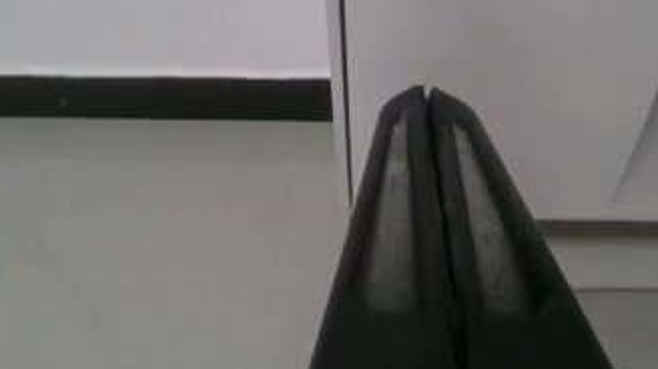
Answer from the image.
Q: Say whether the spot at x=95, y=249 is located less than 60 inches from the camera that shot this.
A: yes
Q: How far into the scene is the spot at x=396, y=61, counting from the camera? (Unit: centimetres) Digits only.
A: 52.0
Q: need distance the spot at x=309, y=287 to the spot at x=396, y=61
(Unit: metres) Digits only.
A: 0.374
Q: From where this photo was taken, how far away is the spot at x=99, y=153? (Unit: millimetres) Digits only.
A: 940
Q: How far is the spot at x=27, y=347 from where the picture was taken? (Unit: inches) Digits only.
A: 31.0
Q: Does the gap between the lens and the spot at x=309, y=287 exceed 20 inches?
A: yes
